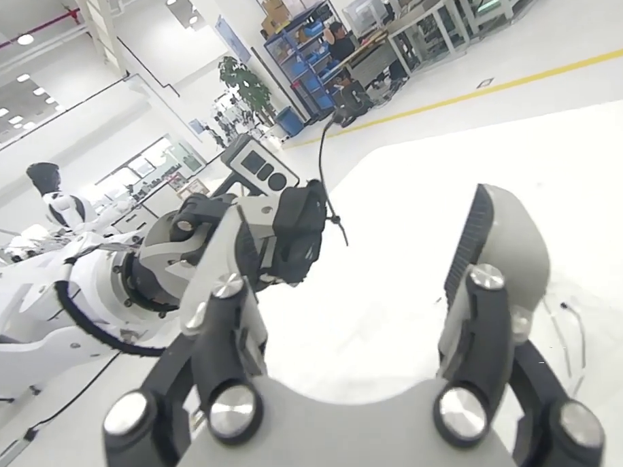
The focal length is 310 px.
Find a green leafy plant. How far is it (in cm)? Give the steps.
Pixel: (237, 77)
Endpoints: (221, 61), (275, 113)
Apparent span = sqrt((275 - 221)^2 + (113 - 61)^2) = 75 px
Actual span ≈ 137.4 cm
Distance from the camera = focal length * actual span / apparent span = 310 * 137.4 / 75 = 567.9 cm
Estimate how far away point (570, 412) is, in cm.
6.5
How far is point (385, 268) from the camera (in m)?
0.449
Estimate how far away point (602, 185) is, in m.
0.340
